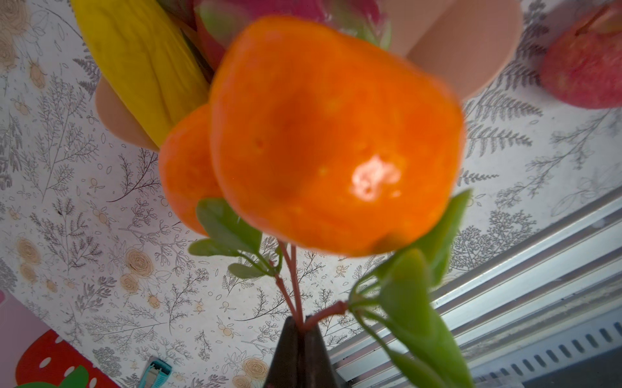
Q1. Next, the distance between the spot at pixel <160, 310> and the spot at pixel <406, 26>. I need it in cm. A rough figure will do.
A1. 38 cm

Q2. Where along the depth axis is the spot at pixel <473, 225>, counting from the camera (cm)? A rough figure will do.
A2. 19 cm

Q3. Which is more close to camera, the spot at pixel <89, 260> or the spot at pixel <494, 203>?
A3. The spot at pixel <494, 203>

